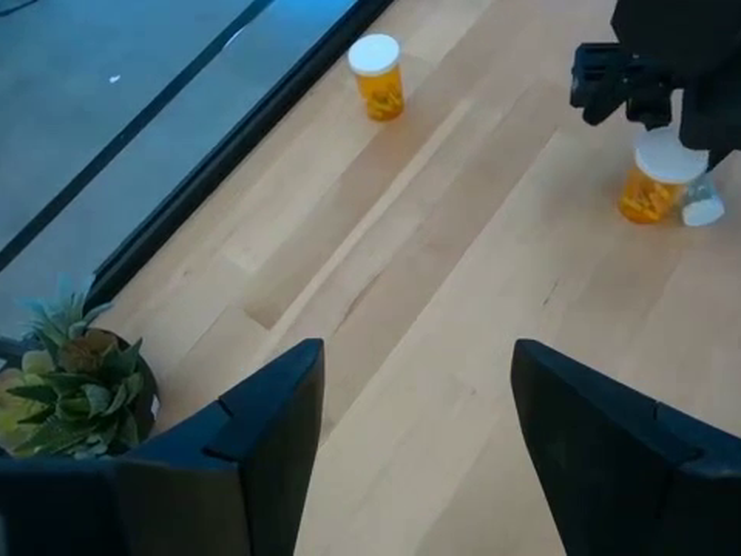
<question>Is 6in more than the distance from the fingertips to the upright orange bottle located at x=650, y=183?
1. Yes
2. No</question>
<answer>2.</answer>
